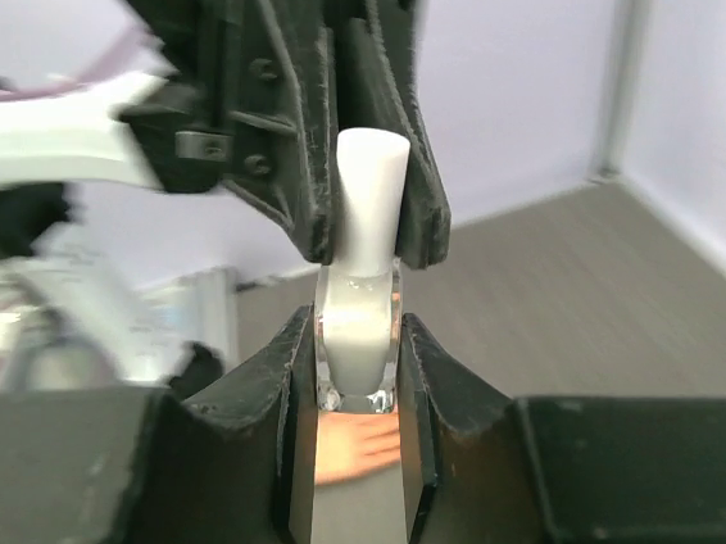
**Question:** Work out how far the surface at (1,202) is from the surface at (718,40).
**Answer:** approximately 82.1 cm

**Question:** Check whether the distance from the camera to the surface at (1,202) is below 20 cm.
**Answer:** no

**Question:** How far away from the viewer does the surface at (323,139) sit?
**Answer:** approximately 11.3 cm

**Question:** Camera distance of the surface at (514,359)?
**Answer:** approximately 65.8 cm

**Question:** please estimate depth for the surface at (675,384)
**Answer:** approximately 59.3 cm

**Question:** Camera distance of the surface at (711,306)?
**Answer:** approximately 66.1 cm

